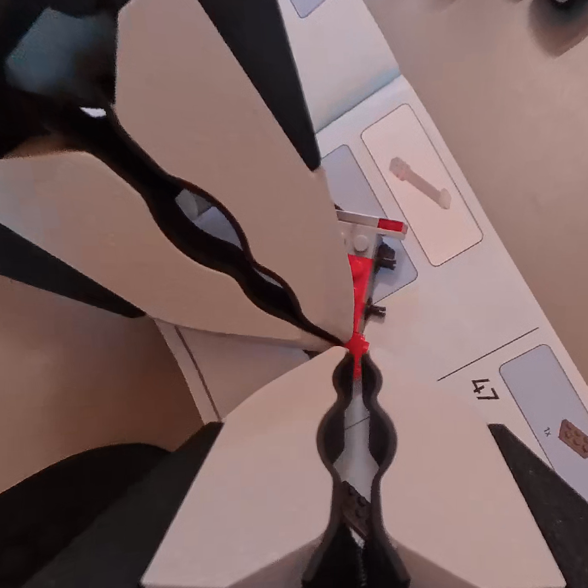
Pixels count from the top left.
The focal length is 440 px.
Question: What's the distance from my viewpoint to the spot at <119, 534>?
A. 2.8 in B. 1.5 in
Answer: A

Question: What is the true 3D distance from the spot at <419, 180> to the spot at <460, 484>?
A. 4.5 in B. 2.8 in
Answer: A

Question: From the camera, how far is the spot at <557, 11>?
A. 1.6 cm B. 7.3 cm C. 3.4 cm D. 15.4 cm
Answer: D

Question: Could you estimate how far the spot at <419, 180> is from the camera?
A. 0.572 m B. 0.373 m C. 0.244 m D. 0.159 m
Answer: D

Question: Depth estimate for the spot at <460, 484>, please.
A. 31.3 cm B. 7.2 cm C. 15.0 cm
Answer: B

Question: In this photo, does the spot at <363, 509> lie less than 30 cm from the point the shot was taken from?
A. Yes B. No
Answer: A

